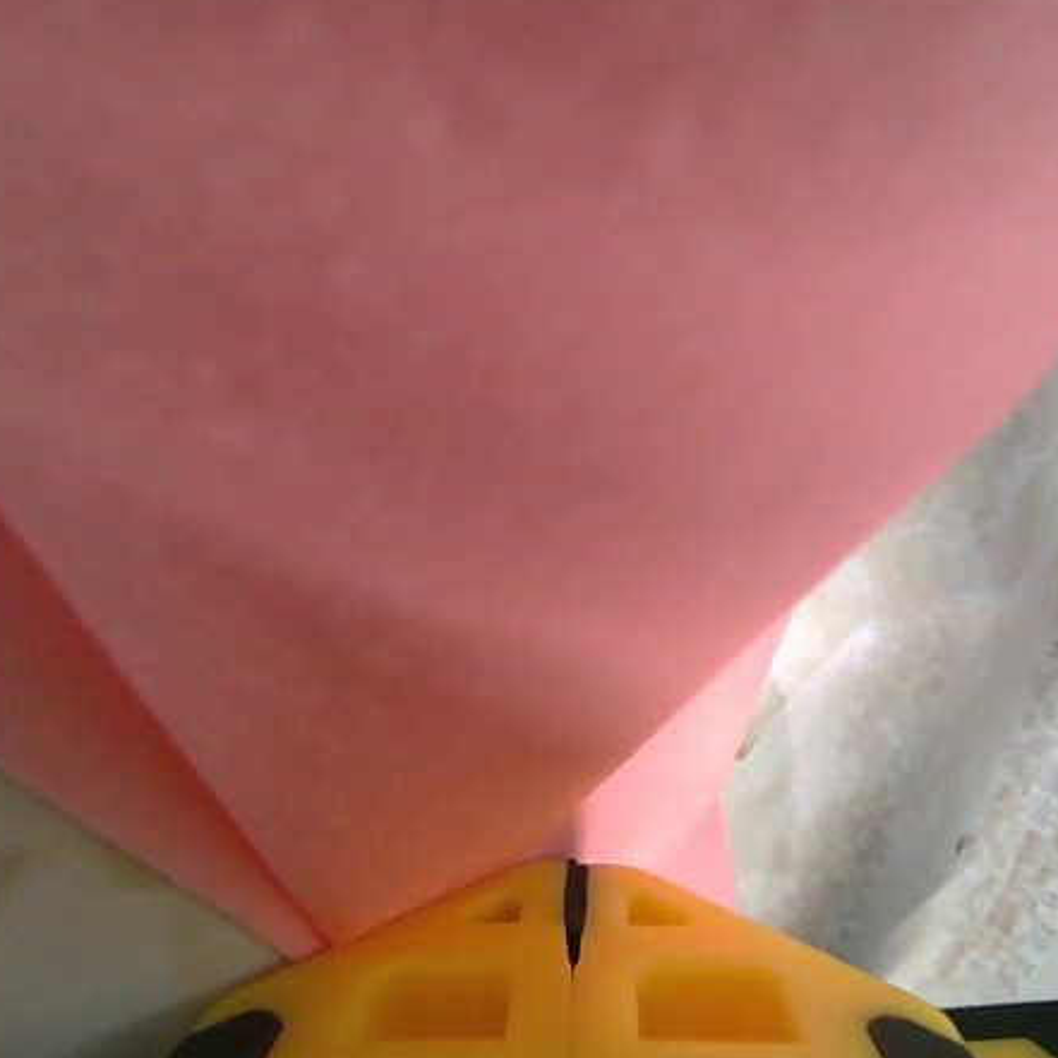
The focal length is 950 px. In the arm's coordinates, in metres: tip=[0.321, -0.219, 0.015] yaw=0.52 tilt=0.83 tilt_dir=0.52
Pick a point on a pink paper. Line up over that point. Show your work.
Pink paper: pixel (428, 358)
Going straight down, the gripper lands at: (551, 898)
Error right in the image ≈ -0.012 m
Error up in the image ≈ 0.056 m
Image right, in the arm's axes = (cos(yaw), sin(yaw)) = (cos(0.52), sin(0.52)) = (0.868, 0.497)
Image up, in the arm's axes = (-sin(yaw), cos(yaw)) = (-0.497, 0.868)
Move = error right * image right + error up * image up = -0.012 * (0.868, 0.497) + 0.056 * (-0.497, 0.868) = (-0.038, 0.043) m
Goal = tip + move = (0.321, -0.219) + (-0.038, 0.043) = (0.283, -0.176) m
Distance to move = sqrt((-0.038)^2 + 0.043^2) = 0.057 m
Lined up before the move (within 0.02 m)? 0.057 >= 0.02, so no
